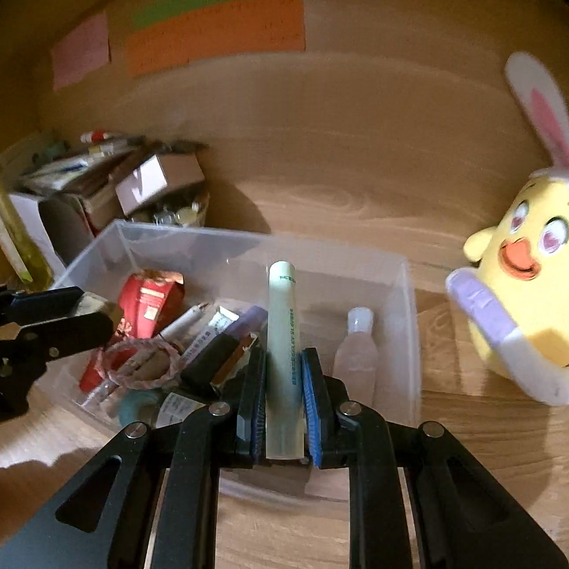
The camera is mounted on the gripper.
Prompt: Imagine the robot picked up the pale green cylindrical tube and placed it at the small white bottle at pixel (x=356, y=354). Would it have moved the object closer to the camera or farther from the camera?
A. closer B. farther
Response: B. farther

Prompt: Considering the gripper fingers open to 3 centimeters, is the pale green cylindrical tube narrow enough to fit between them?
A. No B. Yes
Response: B. Yes

